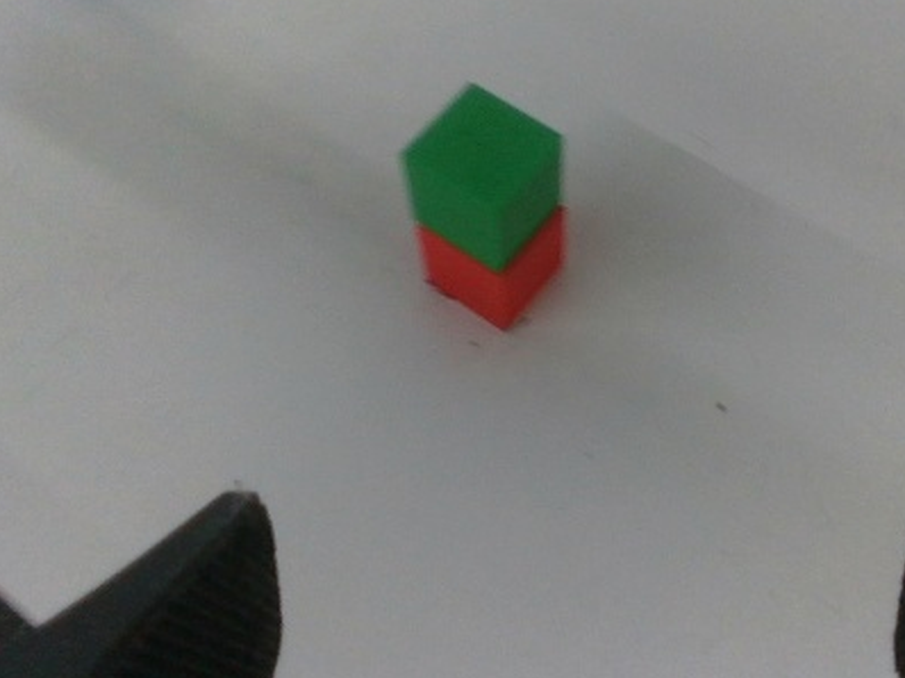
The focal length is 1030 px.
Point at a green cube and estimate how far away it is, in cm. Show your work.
Position in the image: (483, 160)
Endpoints: (421, 136), (548, 216)
Apparent size = √((548 - 421)² + (216 - 136)²) = 150 px
Real size ≈ 6.8 cm
Depth = focal length × real size / apparent size = 1030 × 6.8 / 150 = 46.7 cm
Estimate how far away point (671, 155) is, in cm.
55.6
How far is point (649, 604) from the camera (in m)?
0.44
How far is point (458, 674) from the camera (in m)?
0.43
